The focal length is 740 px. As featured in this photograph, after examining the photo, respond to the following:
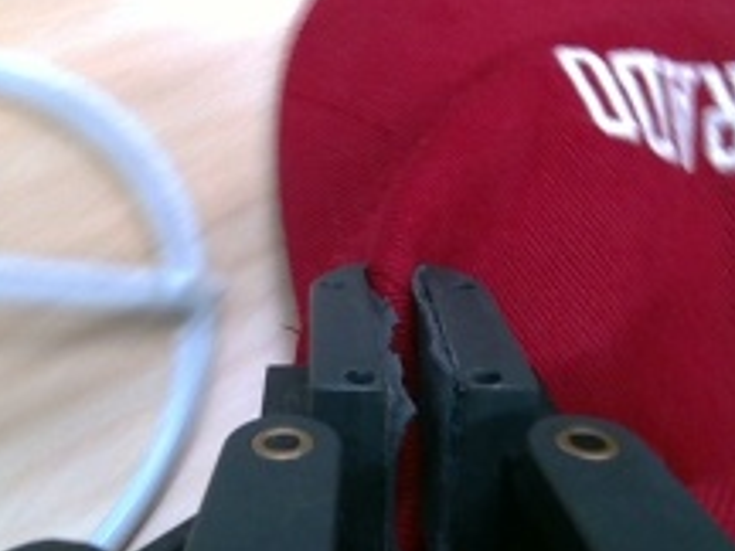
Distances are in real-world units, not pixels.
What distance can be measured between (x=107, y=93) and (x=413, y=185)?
0.320 ft

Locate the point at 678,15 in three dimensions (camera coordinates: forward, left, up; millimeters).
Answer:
(152, -62, 52)

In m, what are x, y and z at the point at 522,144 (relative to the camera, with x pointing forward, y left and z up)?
(0.121, -0.025, 0.021)

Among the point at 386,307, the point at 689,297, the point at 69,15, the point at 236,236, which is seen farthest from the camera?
the point at 69,15

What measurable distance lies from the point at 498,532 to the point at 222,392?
0.075 m

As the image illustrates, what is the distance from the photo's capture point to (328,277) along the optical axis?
0.102m

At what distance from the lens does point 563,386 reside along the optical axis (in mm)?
106

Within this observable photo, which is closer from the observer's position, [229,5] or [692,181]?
[692,181]

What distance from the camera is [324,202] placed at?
153 millimetres

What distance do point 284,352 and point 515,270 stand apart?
56 millimetres

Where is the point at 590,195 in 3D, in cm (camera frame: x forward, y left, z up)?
(12.1, -3.5, 1.3)

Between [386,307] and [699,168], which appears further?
[699,168]

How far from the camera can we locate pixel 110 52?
17.9cm

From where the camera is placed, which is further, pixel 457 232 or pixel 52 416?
pixel 52 416

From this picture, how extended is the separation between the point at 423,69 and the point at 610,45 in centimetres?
4.0

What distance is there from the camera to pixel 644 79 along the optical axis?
13.6 centimetres

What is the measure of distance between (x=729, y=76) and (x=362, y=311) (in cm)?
9.3

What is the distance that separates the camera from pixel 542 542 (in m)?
0.072

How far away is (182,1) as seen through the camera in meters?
0.191

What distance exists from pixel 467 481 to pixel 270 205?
0.325 ft

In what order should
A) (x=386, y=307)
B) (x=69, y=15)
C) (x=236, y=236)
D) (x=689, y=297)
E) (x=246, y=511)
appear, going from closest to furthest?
1. (x=246, y=511)
2. (x=386, y=307)
3. (x=689, y=297)
4. (x=236, y=236)
5. (x=69, y=15)

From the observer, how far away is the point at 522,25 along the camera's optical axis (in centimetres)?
16.5

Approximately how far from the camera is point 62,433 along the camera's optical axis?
0.438 ft
